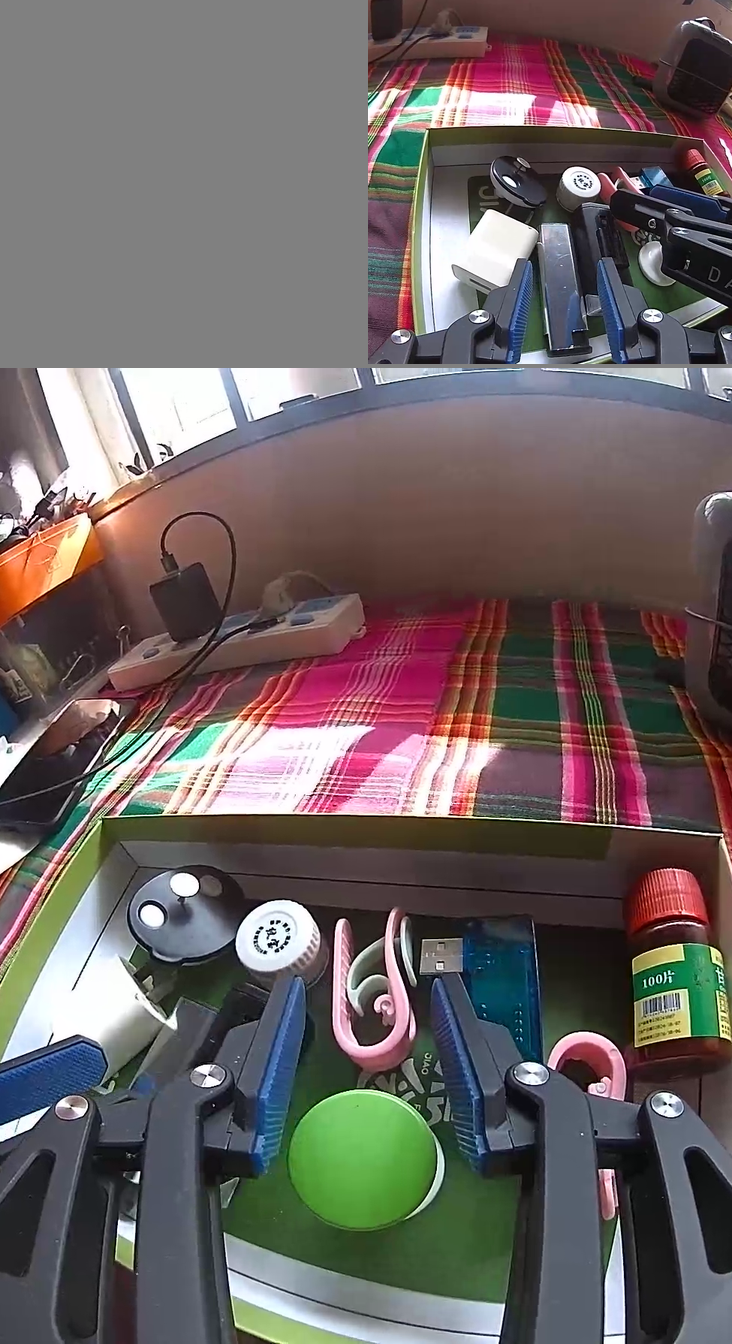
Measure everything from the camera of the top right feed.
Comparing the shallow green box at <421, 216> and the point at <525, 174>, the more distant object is the point at <525, 174>.
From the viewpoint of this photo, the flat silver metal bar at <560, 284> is 13.2 cm away.
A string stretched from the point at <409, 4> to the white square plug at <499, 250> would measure 46.2 cm.
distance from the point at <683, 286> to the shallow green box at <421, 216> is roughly 17.4 cm
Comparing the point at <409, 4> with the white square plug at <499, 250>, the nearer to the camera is the white square plug at <499, 250>.
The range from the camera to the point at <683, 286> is 15.8 cm.
